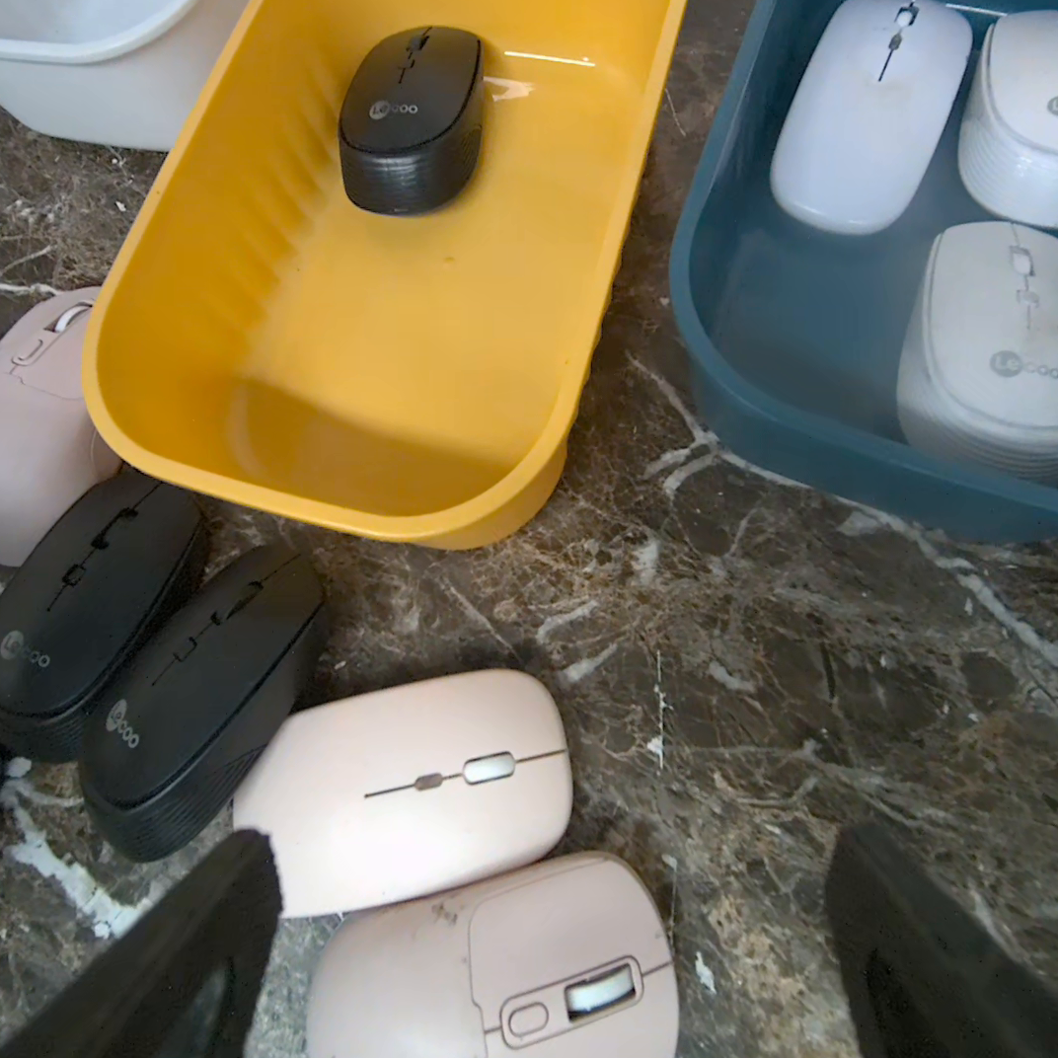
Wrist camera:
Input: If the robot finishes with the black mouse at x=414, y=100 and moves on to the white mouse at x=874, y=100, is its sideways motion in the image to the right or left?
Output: right
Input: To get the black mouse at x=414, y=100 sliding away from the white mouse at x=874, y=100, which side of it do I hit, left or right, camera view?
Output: right
